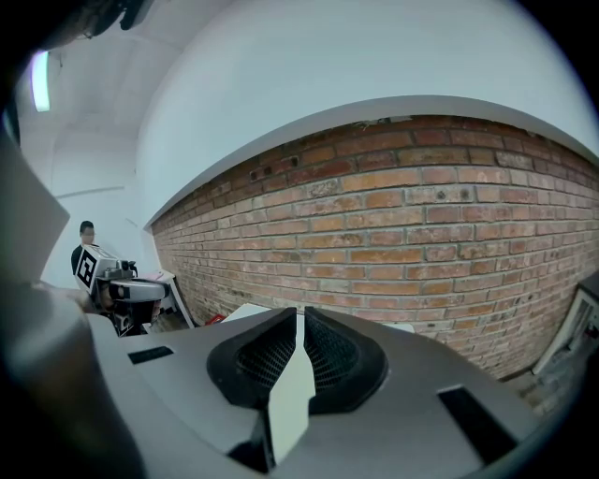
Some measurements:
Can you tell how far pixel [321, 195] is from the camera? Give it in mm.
463

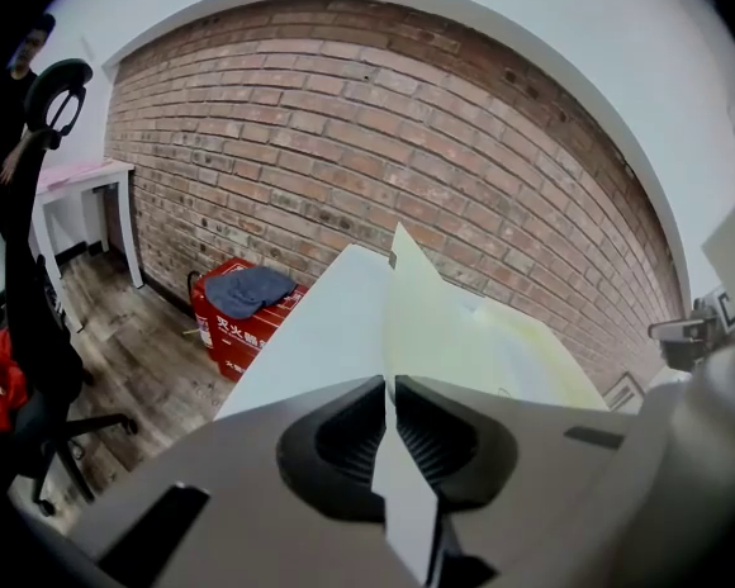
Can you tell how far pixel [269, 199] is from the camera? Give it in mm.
537

